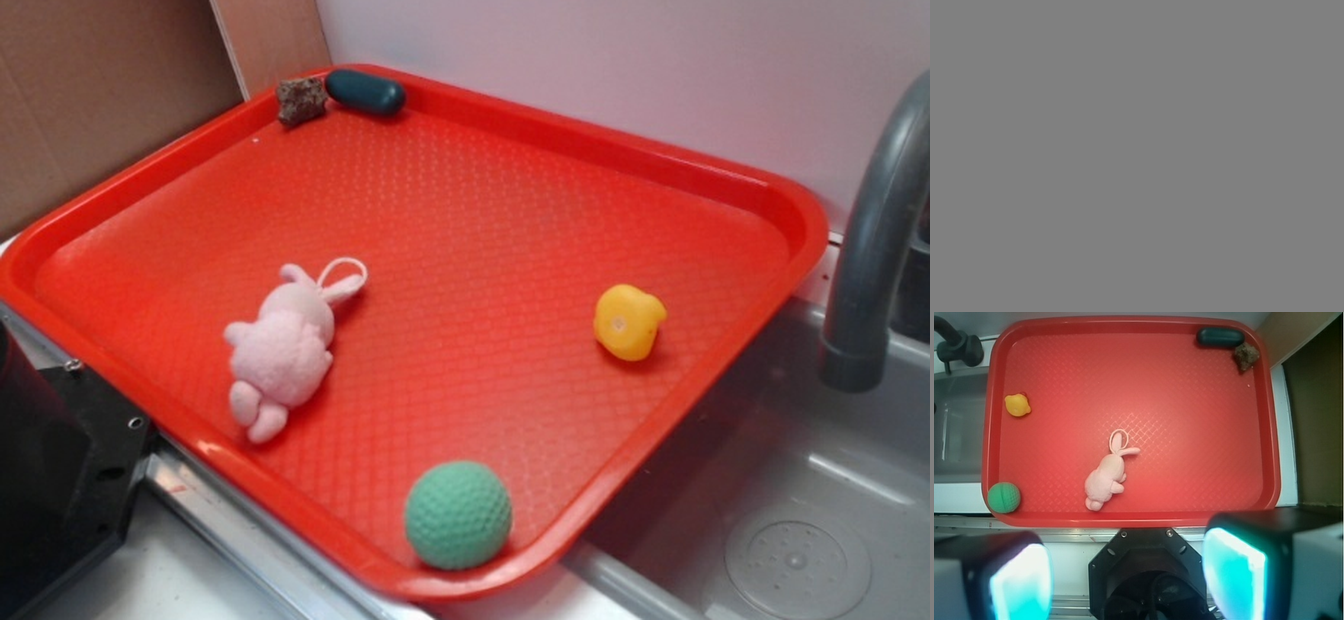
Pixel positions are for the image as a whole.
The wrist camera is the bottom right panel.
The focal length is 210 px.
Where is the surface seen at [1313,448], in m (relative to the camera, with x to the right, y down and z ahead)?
(0.268, -0.030, 0.286)

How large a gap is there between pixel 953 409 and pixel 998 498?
17.9 cm

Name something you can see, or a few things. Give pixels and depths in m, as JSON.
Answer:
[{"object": "duck", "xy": [1018, 405], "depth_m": 0.297}]

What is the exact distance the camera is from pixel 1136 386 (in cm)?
31.6

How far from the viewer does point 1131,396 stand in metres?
0.31

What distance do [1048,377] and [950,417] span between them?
0.567ft

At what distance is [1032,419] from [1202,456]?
0.26 m

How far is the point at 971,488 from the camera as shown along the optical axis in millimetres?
307

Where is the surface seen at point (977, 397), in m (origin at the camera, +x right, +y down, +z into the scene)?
(-0.240, -0.113, 0.318)

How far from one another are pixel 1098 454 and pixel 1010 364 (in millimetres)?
202

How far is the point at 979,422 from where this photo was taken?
31.5 cm

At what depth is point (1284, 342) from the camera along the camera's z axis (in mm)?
274

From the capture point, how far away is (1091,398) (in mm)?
314

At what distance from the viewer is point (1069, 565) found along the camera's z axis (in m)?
0.30

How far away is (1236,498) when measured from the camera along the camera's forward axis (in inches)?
11.96
